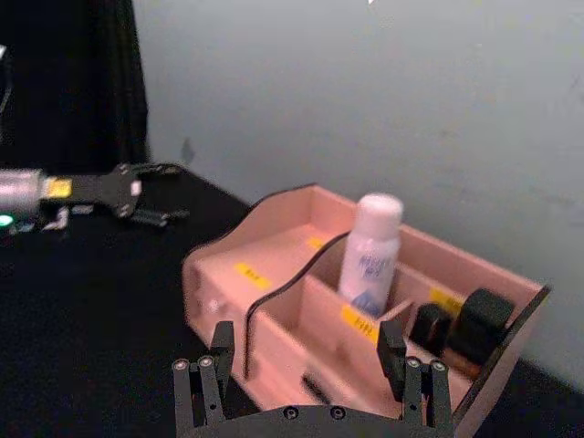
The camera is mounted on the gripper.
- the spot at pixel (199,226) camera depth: 63.1 cm
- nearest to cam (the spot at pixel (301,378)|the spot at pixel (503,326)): the spot at pixel (503,326)
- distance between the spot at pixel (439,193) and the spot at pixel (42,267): 53.3 cm
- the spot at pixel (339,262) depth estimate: 37.0 cm
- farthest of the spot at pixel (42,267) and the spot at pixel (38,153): the spot at pixel (38,153)
